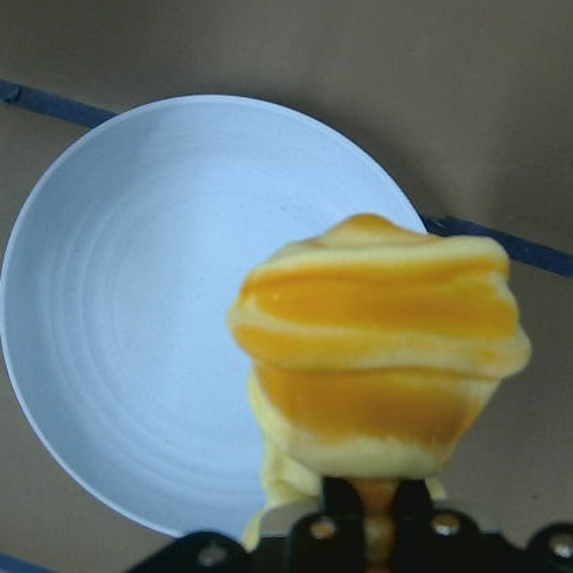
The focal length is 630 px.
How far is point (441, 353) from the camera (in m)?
0.12
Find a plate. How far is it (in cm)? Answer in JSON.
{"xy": [141, 231], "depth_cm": 29.5}
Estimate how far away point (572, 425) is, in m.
0.29
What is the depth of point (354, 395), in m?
0.12
